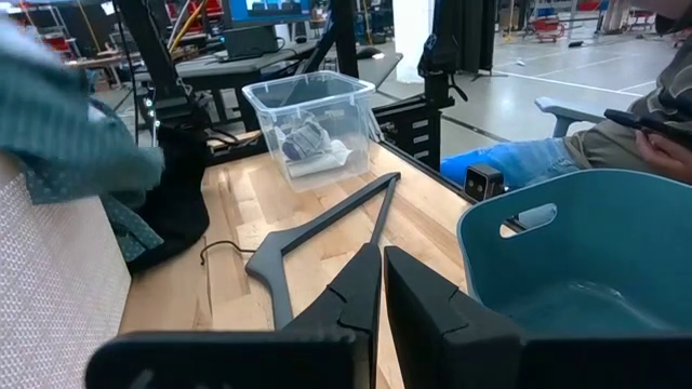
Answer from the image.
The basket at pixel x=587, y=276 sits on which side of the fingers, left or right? Right.
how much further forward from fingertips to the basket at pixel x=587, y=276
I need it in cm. 20.8 cm.
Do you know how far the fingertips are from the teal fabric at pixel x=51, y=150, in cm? 26.3 cm.
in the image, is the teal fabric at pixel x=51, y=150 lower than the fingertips No.
